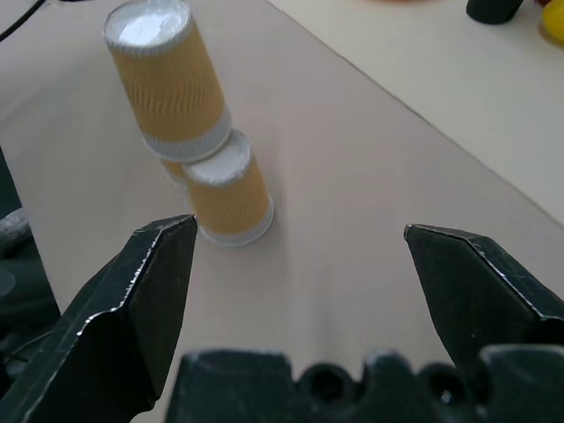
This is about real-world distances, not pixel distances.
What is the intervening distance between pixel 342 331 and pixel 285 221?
10.7cm

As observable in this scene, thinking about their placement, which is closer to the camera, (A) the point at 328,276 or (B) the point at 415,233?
(B) the point at 415,233

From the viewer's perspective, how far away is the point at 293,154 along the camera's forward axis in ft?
1.162

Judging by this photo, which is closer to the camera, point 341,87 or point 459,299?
point 459,299

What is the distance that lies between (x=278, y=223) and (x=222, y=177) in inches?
3.53

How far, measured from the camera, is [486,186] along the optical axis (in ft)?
1.054

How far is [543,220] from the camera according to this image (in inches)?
11.76

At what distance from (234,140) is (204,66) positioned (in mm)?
65

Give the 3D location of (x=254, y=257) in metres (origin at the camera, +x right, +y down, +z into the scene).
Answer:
(-0.021, 0.041, 0.299)

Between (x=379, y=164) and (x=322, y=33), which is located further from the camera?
(x=322, y=33)

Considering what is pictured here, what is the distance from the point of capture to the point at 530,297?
6.1 cm

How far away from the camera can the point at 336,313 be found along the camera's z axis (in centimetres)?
26.5

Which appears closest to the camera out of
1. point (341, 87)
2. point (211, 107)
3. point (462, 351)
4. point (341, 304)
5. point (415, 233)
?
point (462, 351)

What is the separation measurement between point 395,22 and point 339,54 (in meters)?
0.102

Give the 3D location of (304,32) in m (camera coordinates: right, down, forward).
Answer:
(0.034, -0.241, 0.469)

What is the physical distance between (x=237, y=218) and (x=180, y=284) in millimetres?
188

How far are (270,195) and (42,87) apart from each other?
0.341m

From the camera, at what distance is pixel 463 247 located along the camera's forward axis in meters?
0.075

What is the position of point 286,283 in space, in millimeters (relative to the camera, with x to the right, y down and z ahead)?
(6, 59, 284)

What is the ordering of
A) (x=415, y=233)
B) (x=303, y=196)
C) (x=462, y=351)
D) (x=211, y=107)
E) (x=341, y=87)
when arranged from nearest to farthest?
(x=462, y=351), (x=415, y=233), (x=211, y=107), (x=303, y=196), (x=341, y=87)

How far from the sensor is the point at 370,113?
0.379 meters

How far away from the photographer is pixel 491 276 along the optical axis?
0.067 metres

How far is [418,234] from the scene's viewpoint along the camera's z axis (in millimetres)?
96
